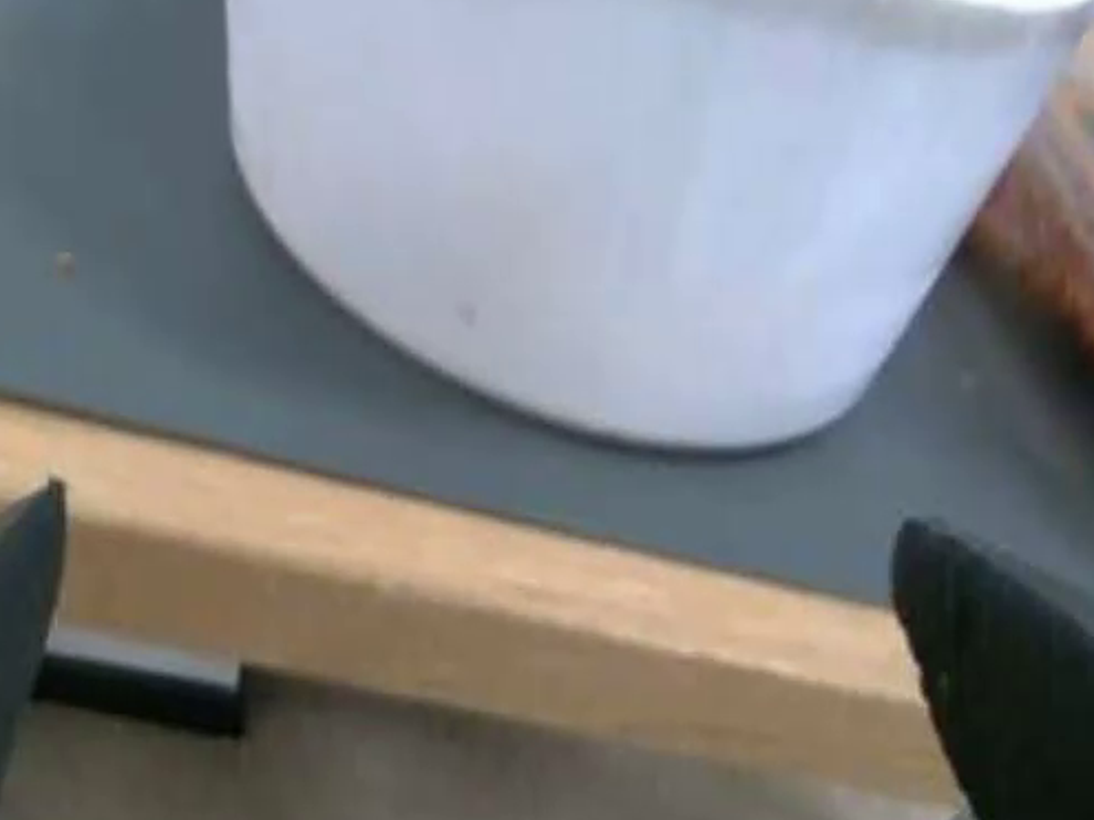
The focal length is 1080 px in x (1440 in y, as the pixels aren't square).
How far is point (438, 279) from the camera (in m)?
0.233
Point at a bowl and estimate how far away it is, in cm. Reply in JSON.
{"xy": [637, 127], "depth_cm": 20.2}
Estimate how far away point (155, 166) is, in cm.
28.7
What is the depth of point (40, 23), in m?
0.323
